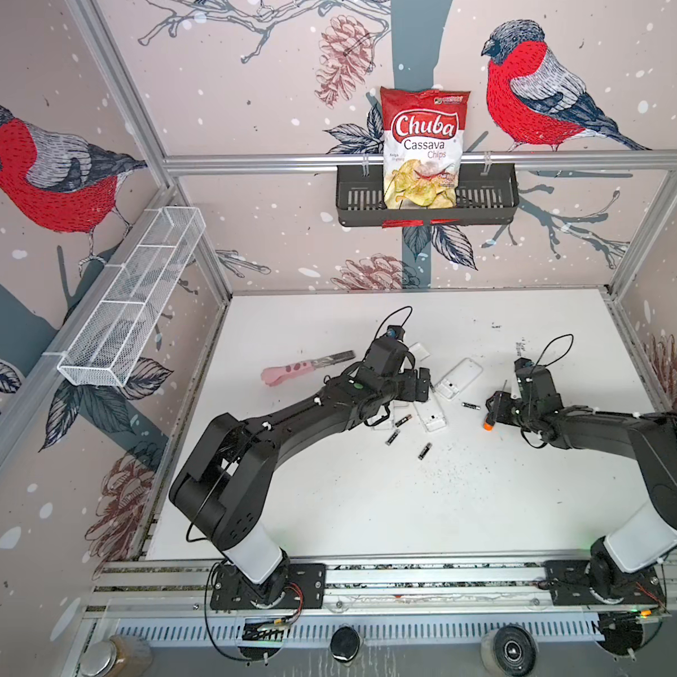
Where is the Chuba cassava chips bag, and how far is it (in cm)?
(422, 158), 86.2 cm
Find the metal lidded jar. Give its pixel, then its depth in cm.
(117, 655), 60.8 cm
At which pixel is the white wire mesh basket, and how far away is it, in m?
(131, 294), 0.800 m
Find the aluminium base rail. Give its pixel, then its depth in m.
(139, 586), 0.759 m
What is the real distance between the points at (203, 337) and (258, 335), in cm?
18.3
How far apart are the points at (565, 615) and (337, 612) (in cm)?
39.9
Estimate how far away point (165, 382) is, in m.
0.985
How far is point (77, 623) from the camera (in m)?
0.710
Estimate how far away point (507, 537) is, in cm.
82.6
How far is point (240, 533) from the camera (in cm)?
47.3
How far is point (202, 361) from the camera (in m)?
1.137
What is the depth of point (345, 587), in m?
0.758
